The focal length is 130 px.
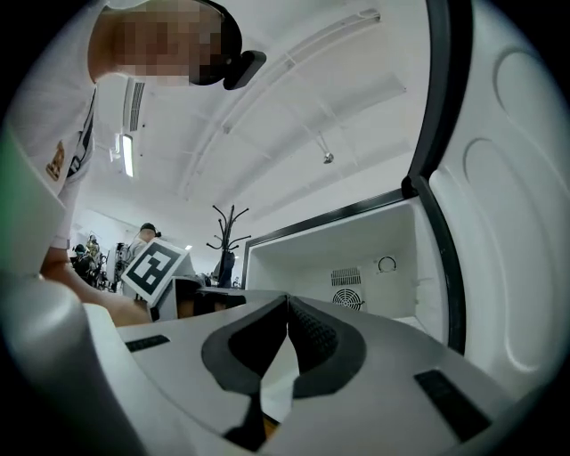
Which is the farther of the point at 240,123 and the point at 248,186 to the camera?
the point at 248,186

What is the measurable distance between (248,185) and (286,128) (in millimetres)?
2030

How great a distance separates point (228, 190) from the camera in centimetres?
404.5

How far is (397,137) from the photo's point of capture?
2.328 metres

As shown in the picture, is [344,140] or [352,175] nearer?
[344,140]

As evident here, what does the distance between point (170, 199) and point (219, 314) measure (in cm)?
571.4

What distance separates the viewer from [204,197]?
13.773 ft

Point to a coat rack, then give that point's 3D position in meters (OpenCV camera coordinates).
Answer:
[226, 232], at (-0.583, 0.049, 1.251)

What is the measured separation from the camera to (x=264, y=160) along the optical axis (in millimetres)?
3241

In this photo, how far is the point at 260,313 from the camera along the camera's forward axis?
0.246ft

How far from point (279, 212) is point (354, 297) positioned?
4736 millimetres

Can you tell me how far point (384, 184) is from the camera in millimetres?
3325

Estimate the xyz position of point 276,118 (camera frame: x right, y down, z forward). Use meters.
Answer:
(-0.202, -2.263, 2.315)

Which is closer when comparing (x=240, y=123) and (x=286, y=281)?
(x=286, y=281)

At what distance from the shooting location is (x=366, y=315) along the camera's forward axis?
0.210ft

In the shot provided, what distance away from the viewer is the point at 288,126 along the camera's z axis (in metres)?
2.476

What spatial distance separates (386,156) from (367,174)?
0.765 m

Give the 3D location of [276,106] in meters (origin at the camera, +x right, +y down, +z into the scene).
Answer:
(-0.192, -2.376, 2.099)
